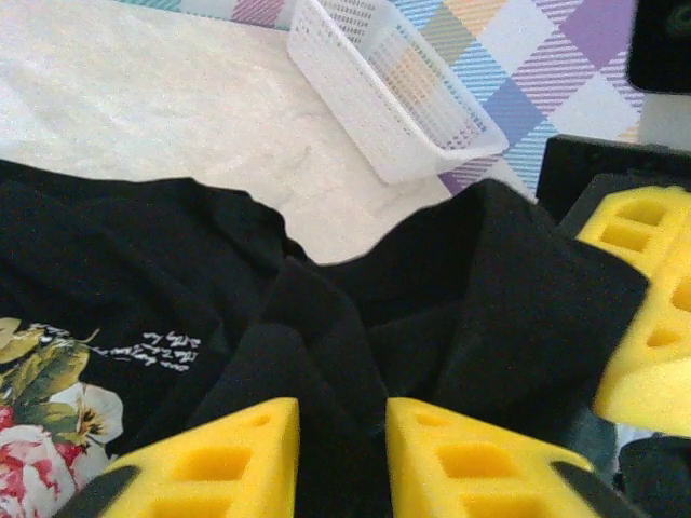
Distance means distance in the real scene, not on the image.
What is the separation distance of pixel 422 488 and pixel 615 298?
59 mm

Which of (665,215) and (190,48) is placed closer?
(665,215)

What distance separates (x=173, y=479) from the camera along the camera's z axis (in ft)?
0.204

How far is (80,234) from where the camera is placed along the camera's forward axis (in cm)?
27.3

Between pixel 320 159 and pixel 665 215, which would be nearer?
pixel 665 215

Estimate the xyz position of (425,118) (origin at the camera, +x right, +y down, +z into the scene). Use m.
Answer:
(0.153, -0.252, 0.748)

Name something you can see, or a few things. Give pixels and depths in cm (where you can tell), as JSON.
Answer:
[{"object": "basket", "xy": [400, 97]}, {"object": "white lettering", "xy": [163, 350], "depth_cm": 27.1}, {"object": "inside-out t-shirt", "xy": [141, 248], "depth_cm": 28.9}]

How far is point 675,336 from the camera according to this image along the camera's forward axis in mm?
87

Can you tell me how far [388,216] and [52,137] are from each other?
375 mm

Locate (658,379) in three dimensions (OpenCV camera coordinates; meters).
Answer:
(0.064, 0.024, 0.084)

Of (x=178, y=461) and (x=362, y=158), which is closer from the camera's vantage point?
(x=178, y=461)

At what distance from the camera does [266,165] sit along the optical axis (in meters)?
0.488

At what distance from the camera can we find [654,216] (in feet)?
0.371

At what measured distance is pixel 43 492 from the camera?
205 mm

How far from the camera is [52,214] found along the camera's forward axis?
271 mm

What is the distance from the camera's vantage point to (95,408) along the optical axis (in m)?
0.235

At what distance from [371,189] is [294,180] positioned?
0.407 feet

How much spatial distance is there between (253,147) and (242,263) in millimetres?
206
